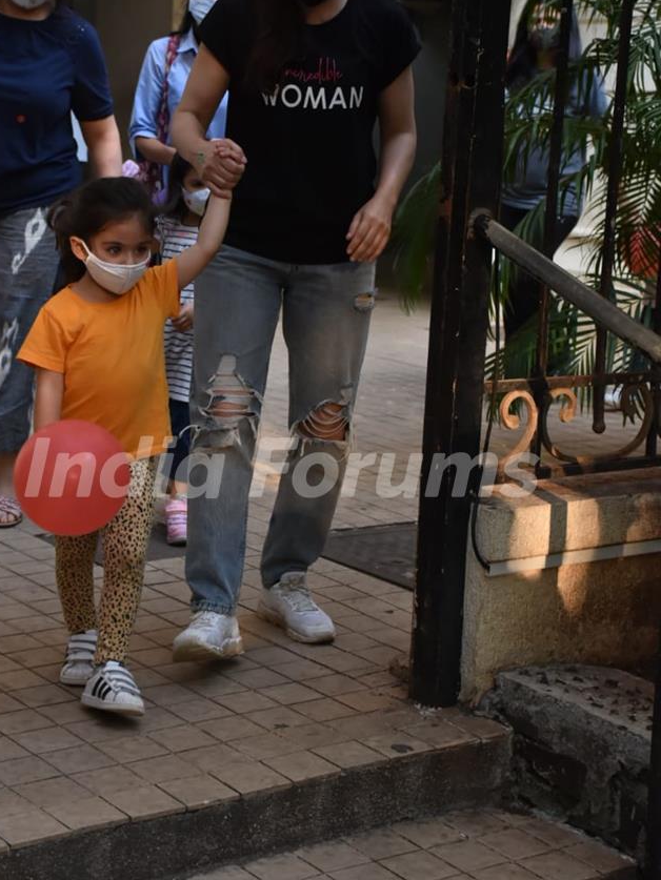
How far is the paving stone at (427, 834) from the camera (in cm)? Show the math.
Edge pixels: (403, 839), (465, 828)
Real span ≈ 14.7 cm
Span in the image = √((465 - 403)² + (839 - 828)²) = 63 px
Focal length ≈ 1570 px
Depth = focal length × real span / span in the image = 1570 × 14.7 / 63 = 366.3 cm
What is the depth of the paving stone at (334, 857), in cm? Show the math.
Edge pixels: (302, 865), (369, 855)
Real span ≈ 15.0 cm
Span in the image = √((369 - 302)² + (865 - 855)²) = 68 px
Depth = focal length × real span / span in the image = 1570 × 15.0 / 68 = 346.3 cm
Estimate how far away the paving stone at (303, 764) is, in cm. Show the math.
Edge pixels: (270, 771), (331, 760)
Real span ≈ 14.0 cm
Span in the image = √((331 - 270)² + (771 - 760)²) = 62 px
Depth = focal length × real span / span in the image = 1570 × 14.0 / 62 = 354.5 cm
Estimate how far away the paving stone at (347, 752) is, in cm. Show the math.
Edge pixels: (310, 753), (383, 758)
Real span ≈ 16.6 cm
Span in the image = √((383 - 310)² + (758 - 753)²) = 73 px
Depth = focal length × real span / span in the image = 1570 × 16.6 / 73 = 357.0 cm
